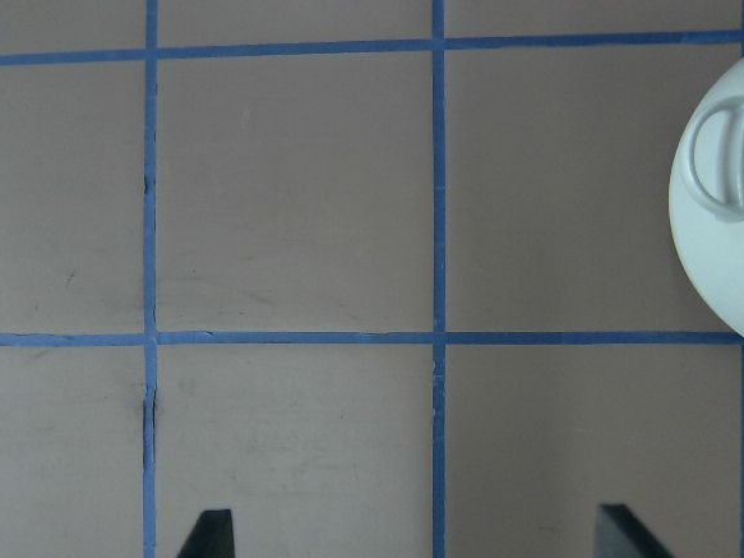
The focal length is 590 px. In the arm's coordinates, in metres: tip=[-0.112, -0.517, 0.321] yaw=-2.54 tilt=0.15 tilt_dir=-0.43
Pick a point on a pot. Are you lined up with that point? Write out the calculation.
Pot: at (717, 229)
Going straight down, the gripper lands at: (409, 387)
Error right in the picture ≈ 0.197 m
Error up in the picture ≈ 0.111 m
Picture right, in the arm's axes = (cos(yaw), sin(yaw)) = (cos(-2.54), sin(-2.54)) = (-0.824, -0.566)
Picture up, in the arm's axes = (-sin(yaw), cos(yaw)) = (0.566, -0.824)
Move = error right × picture right + error up × picture up = 0.197 × (-0.824, -0.566) + 0.111 × (0.566, -0.824) = (-0.100, -0.203) m
Goal = tip + move = (-0.112, -0.517) + (-0.100, -0.203) = (-0.212, -0.720) m
Distance to move = √((-0.100)² + (-0.203)²) = 0.226 m
Lined up (within 0.02 m)? 0.226 ≥ 0.02, so no
